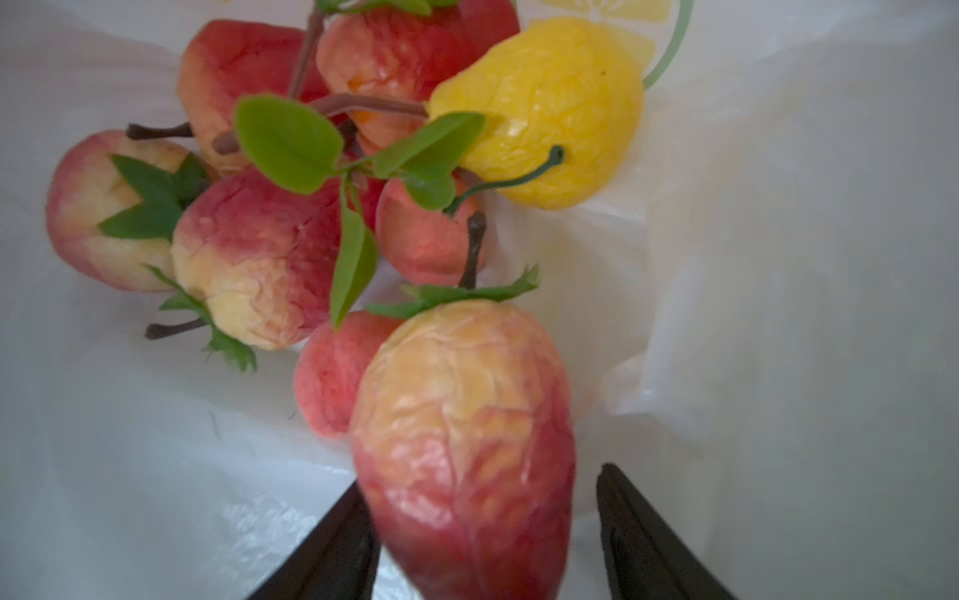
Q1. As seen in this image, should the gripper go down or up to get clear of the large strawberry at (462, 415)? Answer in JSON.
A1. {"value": "down"}

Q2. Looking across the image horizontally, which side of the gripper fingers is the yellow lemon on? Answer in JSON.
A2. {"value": "right"}

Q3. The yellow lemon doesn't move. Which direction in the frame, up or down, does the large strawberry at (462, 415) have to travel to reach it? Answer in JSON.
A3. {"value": "up"}

